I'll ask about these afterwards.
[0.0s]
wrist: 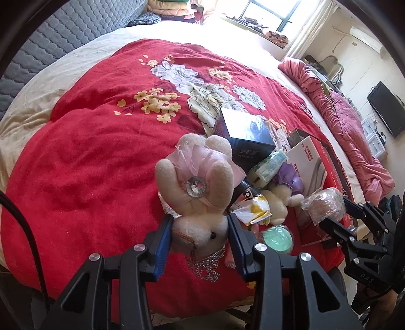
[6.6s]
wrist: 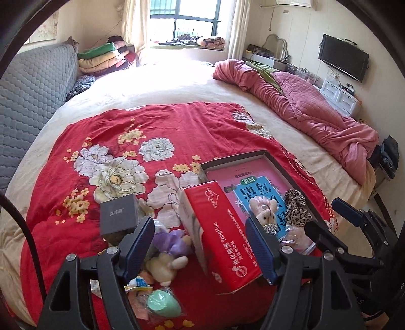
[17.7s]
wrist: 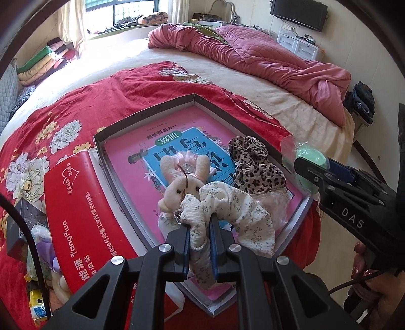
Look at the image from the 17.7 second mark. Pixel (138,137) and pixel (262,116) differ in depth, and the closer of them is pixel (138,137).
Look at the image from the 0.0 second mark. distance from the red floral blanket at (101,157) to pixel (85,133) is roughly 55mm
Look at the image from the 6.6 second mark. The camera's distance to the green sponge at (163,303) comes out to 168mm.
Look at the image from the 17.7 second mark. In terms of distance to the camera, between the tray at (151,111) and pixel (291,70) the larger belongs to pixel (291,70).
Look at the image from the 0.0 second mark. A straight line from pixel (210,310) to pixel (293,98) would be 796mm long.
